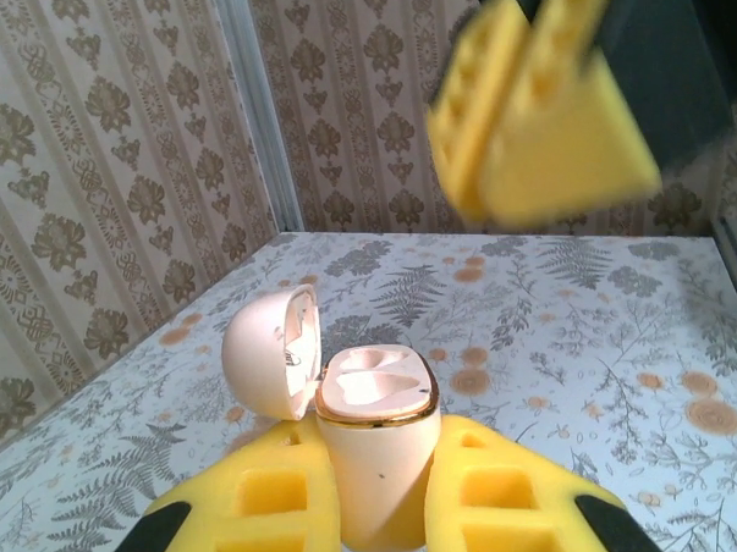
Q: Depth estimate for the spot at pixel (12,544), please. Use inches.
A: 15.6
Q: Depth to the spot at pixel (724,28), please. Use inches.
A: 4.8
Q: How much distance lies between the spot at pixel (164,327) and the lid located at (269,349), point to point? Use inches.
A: 26.1
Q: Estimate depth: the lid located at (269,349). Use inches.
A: 3.0
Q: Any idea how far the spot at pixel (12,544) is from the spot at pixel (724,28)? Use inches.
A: 21.9
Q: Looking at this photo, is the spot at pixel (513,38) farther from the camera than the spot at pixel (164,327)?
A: No.
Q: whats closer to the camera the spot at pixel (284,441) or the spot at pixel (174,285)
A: spot at pixel (284,441)
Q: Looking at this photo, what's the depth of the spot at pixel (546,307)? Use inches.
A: 22.1
